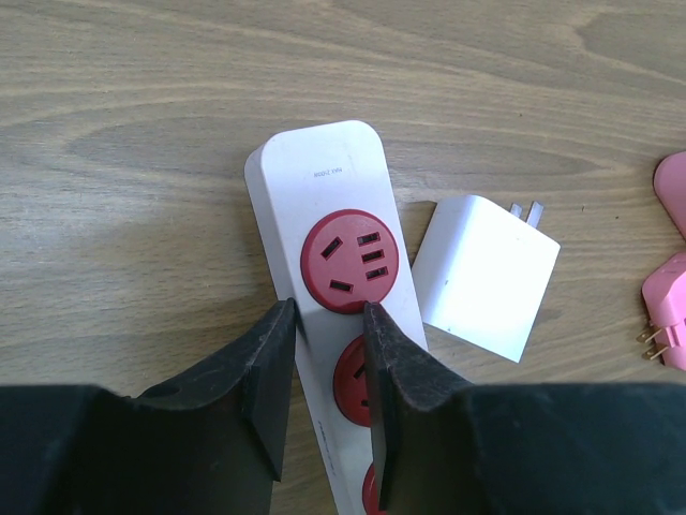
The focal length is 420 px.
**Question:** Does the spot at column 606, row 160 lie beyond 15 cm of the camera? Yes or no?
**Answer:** Yes

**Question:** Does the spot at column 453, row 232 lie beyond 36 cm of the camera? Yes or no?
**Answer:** No

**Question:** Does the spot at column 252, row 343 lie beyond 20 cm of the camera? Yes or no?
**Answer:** No

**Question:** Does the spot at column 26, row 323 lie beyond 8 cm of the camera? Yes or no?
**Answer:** Yes

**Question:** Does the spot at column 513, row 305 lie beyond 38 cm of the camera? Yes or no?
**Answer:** No

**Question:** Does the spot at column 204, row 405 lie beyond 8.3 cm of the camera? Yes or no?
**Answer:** No

